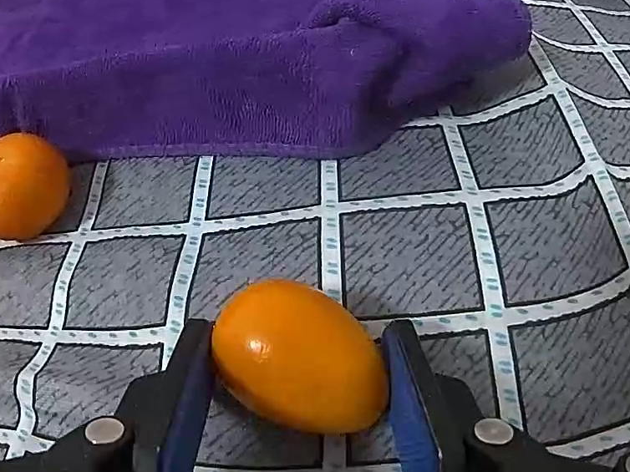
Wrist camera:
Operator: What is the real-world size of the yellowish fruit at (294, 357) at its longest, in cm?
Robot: 4.1 cm
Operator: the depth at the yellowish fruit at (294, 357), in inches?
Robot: 3.9 in
